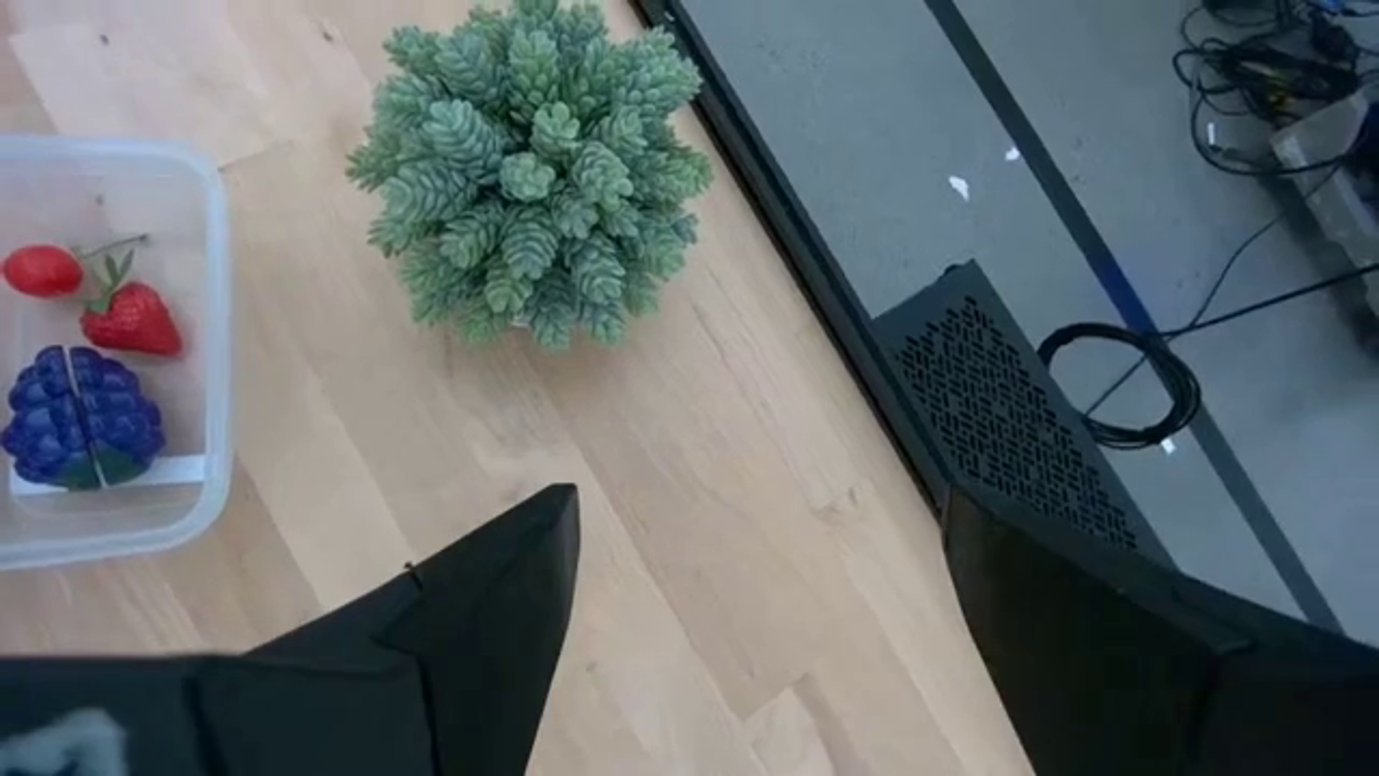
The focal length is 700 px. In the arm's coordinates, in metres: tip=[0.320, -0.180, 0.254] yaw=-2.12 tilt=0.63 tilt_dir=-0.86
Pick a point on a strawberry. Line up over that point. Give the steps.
Strawberry: pixel (126, 320)
Spot straight below the gripper: (601, 543)
Error right in the image ≈ -0.215 m
Error up in the image ≈ 0.093 m
Image right, in the arm's axes = (cos(yaw), sin(yaw)) = (cos(-2.12), sin(-2.12)) = (-0.522, -0.853)
Image up, in the arm's axes = (-sin(yaw), cos(yaw)) = (0.853, -0.522)
Move = error right × image right + error up × image up = -0.215 × (-0.522, -0.853) + 0.093 × (0.853, -0.522) = (0.192, 0.135) m
New position = tip + move = (0.320, -0.180) + (0.192, 0.135) = (0.512, -0.045) m
Length of the move = √(0.192² + 0.135²) = 0.235 m
Lined up already (within 0.02 m)? 0.235 ≥ 0.02, so no
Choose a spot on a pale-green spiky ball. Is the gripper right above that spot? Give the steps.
Pale-green spiky ball: pixel (528, 164)
Spot straight below the gripper: (601, 543)
Error right in the image ≈ -0.043 m
Error up in the image ≈ 0.130 m
Image right, in the arm's axes = (cos(yaw), sin(yaw)) = (cos(-2.12), sin(-2.12)) = (-0.522, -0.853)
Image up, in the arm's axes = (-sin(yaw), cos(yaw)) = (0.853, -0.522)
Move = error right × image right + error up × image up = -0.043 × (-0.522, -0.853) + 0.130 × (0.853, -0.522) = (0.133, -0.031) m
New position = tip + move = (0.320, -0.180) + (0.133, -0.031) = (0.453, -0.211) m
Length of the move = √(0.133² + (-0.031)²) = 0.137 m
Lined up (within 0.02 m)? 0.137 ≥ 0.02, so no
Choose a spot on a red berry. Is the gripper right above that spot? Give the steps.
Red berry: pixel (46, 272)
Spot straight below the gripper: (601, 543)
Error right in the image ≈ -0.250 m
Error up in the image ≈ 0.113 m
Image right, in the arm's axes = (cos(yaw), sin(yaw)) = (cos(-2.12), sin(-2.12)) = (-0.522, -0.853)
Image up, in the arm's axes = (-sin(yaw), cos(yaw)) = (0.853, -0.522)
Move = error right × image right + error up × image up = -0.250 × (-0.522, -0.853) + 0.113 × (0.853, -0.522) = (0.227, 0.154) m
New position = tip + move = (0.320, -0.180) + (0.227, 0.154) = (0.547, -0.026) m
Length of the move = √(0.227² + 0.154²) = 0.274 m
Lined up (within 0.02 m)? 0.274 ≥ 0.02, so no
